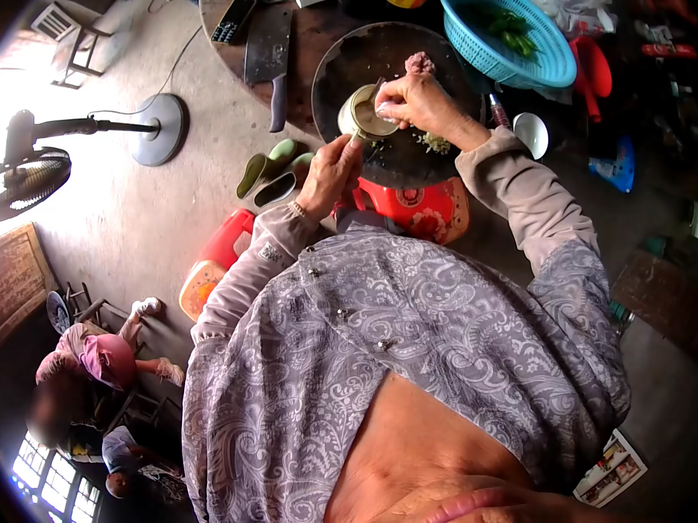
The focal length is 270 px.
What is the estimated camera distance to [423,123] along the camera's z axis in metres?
0.28

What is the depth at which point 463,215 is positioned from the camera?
855 mm

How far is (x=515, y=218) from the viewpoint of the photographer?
11.89 inches

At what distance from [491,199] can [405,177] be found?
0.759 ft

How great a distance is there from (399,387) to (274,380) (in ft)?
0.32

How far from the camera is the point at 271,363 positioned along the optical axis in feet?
0.66

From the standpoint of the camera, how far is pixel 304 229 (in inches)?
13.50

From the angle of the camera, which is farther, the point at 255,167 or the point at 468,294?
the point at 255,167

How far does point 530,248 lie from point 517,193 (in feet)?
0.23

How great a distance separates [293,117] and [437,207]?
0.55 metres

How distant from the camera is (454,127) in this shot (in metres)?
0.27

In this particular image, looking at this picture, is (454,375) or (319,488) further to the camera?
(454,375)

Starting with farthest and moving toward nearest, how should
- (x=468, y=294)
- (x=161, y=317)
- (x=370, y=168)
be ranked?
(x=161, y=317), (x=370, y=168), (x=468, y=294)

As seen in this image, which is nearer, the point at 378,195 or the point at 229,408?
the point at 229,408

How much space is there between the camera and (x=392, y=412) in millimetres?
157

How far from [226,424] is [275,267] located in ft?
0.70

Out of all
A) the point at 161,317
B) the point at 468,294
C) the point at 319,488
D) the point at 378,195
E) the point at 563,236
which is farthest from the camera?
the point at 161,317

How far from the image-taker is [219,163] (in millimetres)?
1119

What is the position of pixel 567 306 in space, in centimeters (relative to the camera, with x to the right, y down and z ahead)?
(20.5, 4.4, 18.9)

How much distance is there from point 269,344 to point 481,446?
180mm

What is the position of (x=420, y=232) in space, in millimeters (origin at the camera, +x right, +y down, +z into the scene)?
(236, -95, 868)

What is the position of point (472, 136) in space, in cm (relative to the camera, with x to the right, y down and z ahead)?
(14.2, -14.5, 26.4)

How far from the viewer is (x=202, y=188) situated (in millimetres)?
1140
